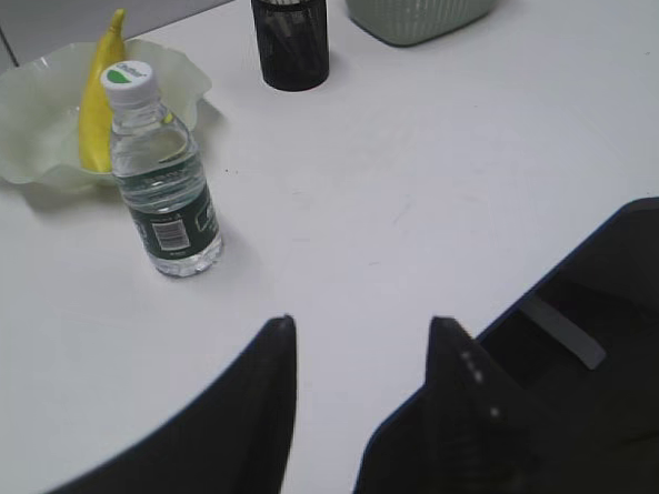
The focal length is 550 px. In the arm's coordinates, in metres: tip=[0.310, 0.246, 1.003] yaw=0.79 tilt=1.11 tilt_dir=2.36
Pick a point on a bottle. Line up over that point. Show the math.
Bottle: pixel (159, 173)
Spot straight below the gripper: below the image
Error right in the image ≈ -0.128 m
Error up in the image ≈ 0.205 m
Image right, in the arm's axes = (cos(yaw), sin(yaw)) = (cos(0.79), sin(0.79)) = (0.704, 0.710)
Image up, in the arm's axes = (-sin(yaw), cos(yaw)) = (-0.710, 0.704)
Move = error right × image right + error up × image up = -0.128 × (0.704, 0.710) + 0.205 × (-0.710, 0.704) = (-0.236, 0.053) m
New position = tip + move = (0.310, 0.246) + (-0.236, 0.053) = (0.074, 0.299) m
Length of the move = √((-0.236)² + 0.053²) = 0.242 m
Lined up already (within 0.02 m)? 0.242 ≥ 0.02, so no
